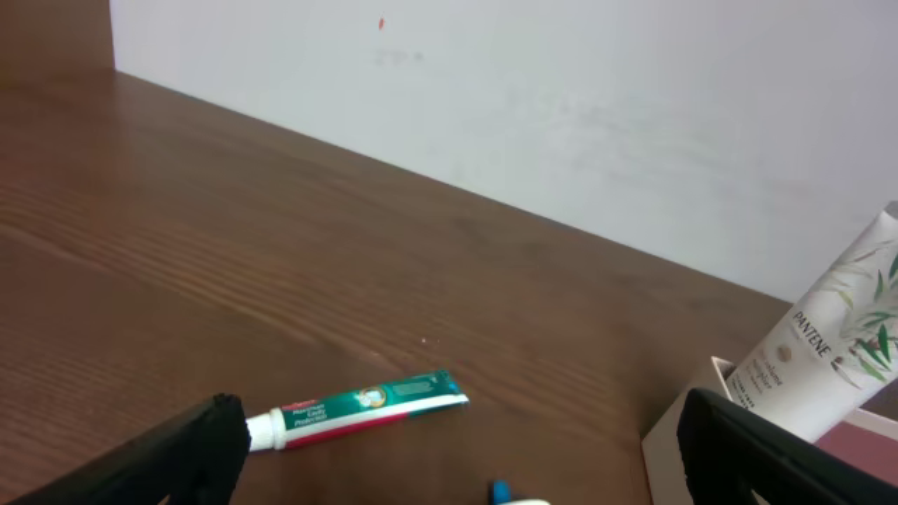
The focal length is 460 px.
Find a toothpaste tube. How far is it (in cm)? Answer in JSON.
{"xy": [358, 408], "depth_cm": 26.7}
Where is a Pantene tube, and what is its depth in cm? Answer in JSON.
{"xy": [828, 352], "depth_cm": 21.7}
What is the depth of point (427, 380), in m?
0.305
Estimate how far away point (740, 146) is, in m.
0.527
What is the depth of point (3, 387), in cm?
23.6
